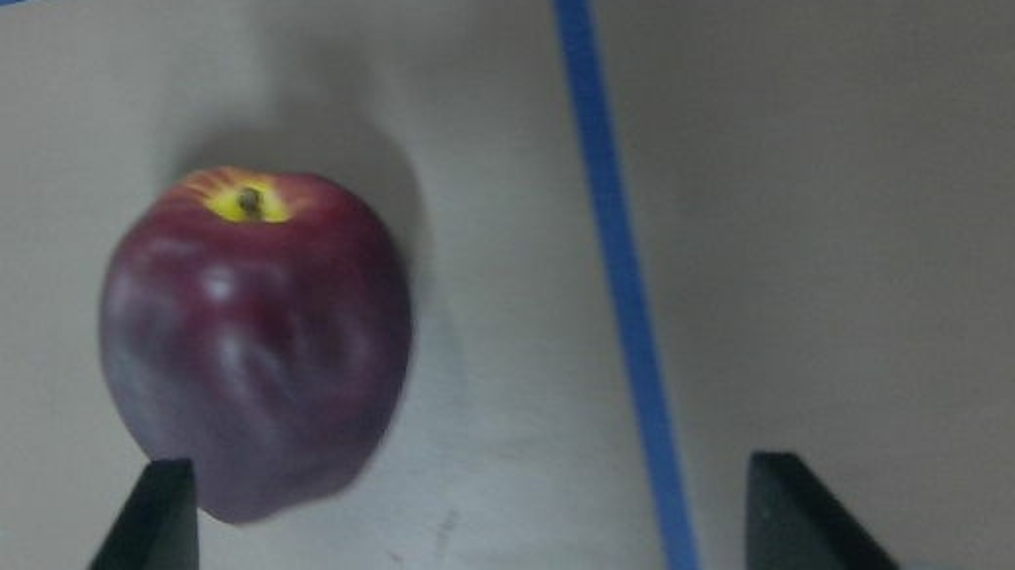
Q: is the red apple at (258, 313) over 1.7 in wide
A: Yes.
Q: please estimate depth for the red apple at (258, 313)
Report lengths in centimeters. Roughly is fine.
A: Approximately 21 cm.
